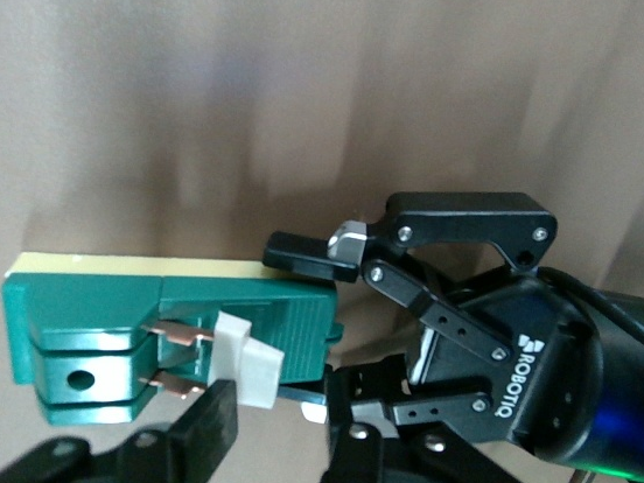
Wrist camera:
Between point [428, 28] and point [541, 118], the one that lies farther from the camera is point [541, 118].
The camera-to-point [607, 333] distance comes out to 16 cm.
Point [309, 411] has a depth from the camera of 20 cm.
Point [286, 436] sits 24 cm from the camera.
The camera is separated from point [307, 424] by 24 cm.
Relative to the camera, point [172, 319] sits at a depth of 16 cm.
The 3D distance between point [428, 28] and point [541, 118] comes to 7 cm.
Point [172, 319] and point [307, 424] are 11 cm apart.
